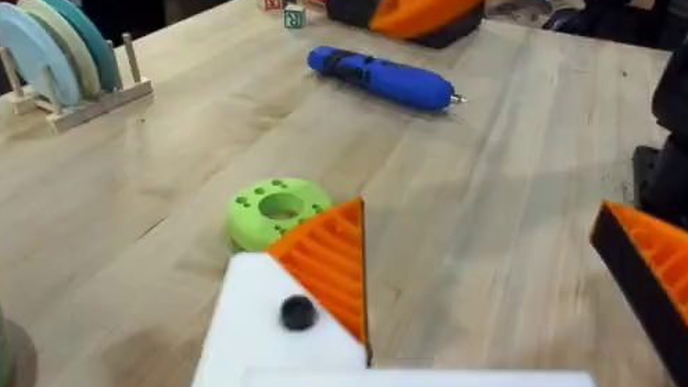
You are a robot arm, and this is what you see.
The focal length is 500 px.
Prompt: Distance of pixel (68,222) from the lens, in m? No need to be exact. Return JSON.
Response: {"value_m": 0.43}

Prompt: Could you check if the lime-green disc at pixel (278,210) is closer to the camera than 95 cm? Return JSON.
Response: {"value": true}

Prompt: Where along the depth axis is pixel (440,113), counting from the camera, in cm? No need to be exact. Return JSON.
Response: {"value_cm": 61}

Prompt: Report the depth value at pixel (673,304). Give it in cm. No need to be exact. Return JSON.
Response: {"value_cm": 15}

